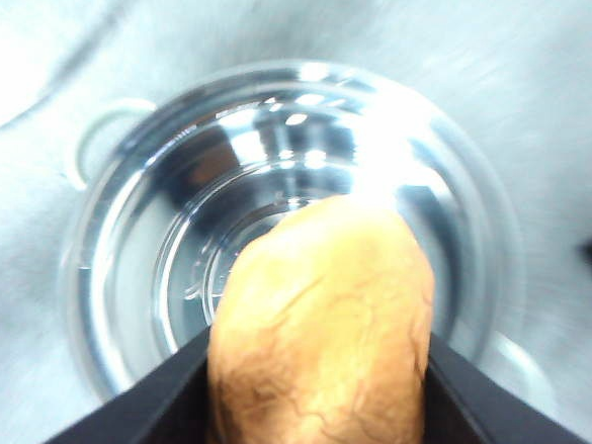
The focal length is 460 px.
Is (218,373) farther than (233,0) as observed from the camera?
No

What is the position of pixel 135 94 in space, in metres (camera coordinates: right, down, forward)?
(-0.153, -0.121, 0.442)

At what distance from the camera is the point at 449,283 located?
0.251 m

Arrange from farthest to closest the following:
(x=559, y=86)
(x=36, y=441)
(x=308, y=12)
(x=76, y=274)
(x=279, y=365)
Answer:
(x=308, y=12) → (x=559, y=86) → (x=36, y=441) → (x=76, y=274) → (x=279, y=365)

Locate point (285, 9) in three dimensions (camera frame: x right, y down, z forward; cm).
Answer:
(-1.0, -21.1, 45.8)

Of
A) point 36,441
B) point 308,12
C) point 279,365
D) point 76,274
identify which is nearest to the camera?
point 279,365

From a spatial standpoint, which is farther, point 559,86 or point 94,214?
point 559,86

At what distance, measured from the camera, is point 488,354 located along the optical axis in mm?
234

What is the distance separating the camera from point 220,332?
0.308 ft

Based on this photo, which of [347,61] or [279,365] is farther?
[347,61]

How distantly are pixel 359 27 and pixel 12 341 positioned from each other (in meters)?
0.414

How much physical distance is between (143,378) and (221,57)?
0.405 meters

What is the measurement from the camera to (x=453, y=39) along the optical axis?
435 mm

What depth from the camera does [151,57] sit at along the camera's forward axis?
0.453 m

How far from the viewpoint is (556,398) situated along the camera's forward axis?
1.113 feet

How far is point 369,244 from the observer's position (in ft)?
0.306

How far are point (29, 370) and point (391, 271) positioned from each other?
1.243ft

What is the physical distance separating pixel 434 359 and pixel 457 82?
0.380 metres

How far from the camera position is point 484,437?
0.235 feet

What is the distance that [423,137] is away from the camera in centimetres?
26.2

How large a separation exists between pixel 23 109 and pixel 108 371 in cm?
31.6

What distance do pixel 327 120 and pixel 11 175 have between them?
0.311 m

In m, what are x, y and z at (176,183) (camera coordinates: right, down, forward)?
(-0.080, -0.026, 0.309)
